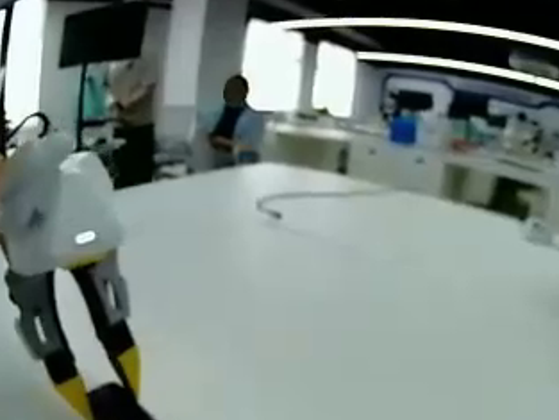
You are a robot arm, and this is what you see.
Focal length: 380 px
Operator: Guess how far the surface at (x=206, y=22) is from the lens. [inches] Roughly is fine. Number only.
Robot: 135
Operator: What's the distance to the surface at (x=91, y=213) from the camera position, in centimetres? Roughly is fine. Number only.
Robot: 20
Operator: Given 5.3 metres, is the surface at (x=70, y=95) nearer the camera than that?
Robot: yes
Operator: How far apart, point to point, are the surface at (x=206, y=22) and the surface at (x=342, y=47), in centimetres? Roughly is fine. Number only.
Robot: 235
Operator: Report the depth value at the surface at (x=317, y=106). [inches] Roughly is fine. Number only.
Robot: 205
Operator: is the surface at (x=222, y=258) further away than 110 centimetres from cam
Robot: no
